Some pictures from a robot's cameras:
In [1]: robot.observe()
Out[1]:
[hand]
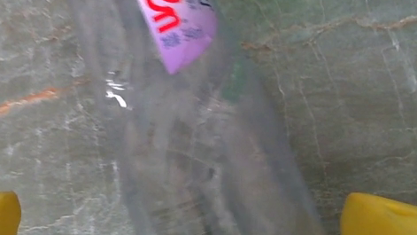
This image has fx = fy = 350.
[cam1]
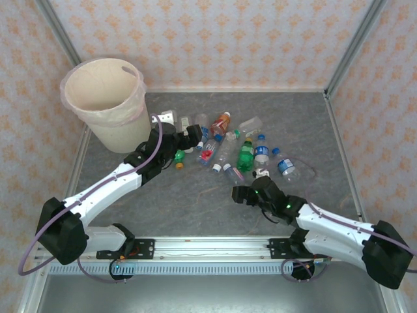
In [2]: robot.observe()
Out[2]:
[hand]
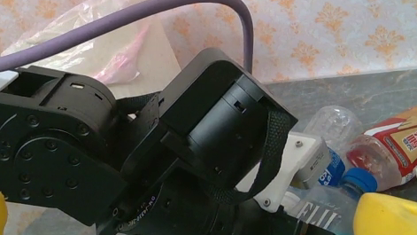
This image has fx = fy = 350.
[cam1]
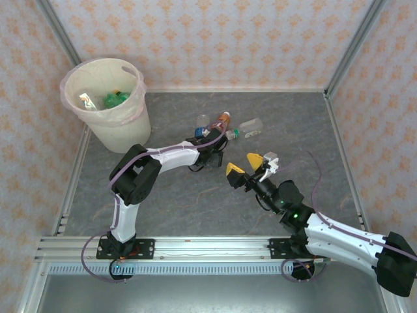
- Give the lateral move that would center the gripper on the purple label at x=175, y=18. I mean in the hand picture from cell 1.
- Left 0.002 metres.
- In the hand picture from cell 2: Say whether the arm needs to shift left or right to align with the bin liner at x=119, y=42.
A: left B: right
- A
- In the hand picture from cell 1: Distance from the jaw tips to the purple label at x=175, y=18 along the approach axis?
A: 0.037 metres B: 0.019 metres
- A
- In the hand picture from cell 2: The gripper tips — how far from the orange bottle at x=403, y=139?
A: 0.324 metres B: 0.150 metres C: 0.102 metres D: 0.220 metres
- A
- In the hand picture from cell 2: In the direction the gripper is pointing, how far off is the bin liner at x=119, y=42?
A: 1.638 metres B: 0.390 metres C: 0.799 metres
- B
